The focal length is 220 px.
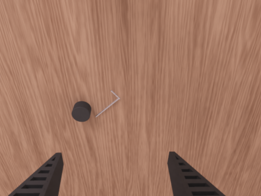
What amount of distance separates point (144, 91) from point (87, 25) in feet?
0.561

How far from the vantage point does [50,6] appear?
35.6 centimetres

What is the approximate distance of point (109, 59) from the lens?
1.346 feet

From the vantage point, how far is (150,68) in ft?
1.389

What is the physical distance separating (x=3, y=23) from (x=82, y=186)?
0.459 meters

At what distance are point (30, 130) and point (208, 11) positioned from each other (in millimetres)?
445

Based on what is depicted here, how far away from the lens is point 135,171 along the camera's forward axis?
57.8cm

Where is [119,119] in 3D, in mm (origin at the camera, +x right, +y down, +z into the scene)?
(-26, 48, 486)

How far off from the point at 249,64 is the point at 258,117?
0.139 meters

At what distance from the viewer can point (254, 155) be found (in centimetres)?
55.9

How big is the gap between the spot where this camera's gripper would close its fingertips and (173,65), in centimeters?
31.0

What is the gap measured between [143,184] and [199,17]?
0.451m

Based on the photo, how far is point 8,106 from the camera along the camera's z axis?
1.499ft

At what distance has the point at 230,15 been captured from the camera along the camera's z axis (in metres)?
0.380

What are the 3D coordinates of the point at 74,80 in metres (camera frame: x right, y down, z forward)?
(-0.114, -0.035, 0.431)

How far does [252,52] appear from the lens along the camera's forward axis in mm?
416

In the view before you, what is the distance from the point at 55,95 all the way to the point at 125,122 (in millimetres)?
166

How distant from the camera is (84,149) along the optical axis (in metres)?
0.530

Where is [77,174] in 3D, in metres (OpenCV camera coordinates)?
(-0.145, 0.207, 0.577)
